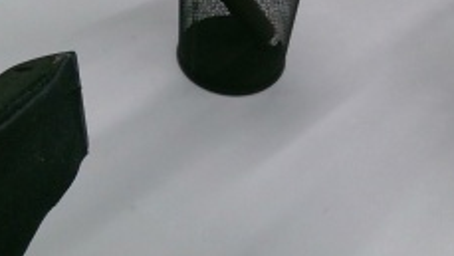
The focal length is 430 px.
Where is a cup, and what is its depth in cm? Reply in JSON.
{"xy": [232, 40], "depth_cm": 27.2}
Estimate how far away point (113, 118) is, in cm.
28.1
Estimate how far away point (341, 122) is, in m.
0.307
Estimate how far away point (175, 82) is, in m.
0.309
